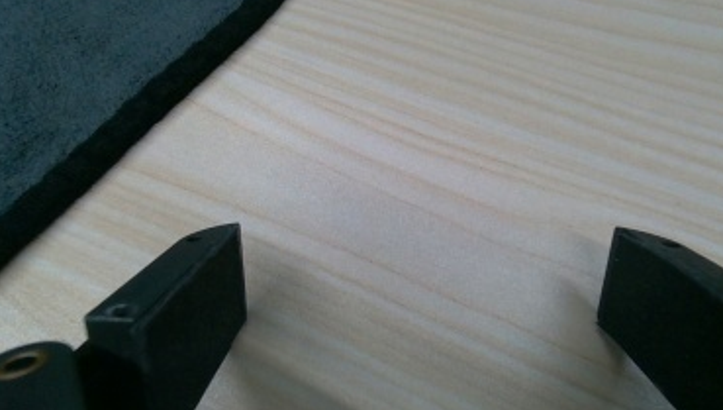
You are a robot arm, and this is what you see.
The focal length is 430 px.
farther from camera: the spot at (202,326) or the spot at (71,393)?
A. the spot at (202,326) B. the spot at (71,393)
Answer: A. the spot at (202,326)
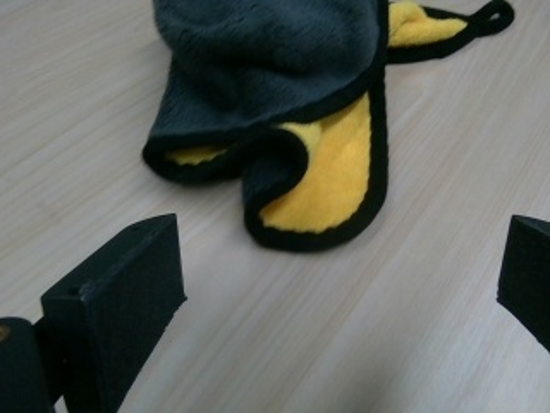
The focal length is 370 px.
farther from camera: the spot at (23,314) or the spot at (416,186)?
A. the spot at (23,314) B. the spot at (416,186)
Answer: B. the spot at (416,186)
